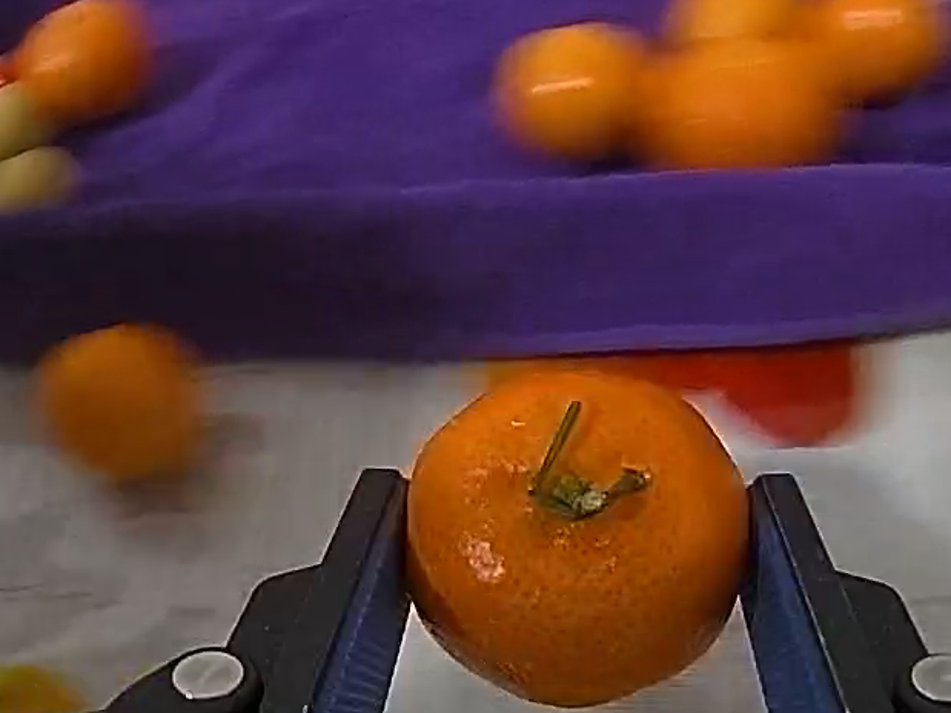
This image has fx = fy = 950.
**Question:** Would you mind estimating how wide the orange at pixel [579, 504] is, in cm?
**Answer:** 3.9 cm

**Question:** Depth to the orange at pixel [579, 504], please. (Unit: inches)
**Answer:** 4.0 in

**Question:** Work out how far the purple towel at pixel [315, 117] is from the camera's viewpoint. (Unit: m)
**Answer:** 0.252 m

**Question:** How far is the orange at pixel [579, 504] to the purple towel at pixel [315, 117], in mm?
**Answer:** 180 mm

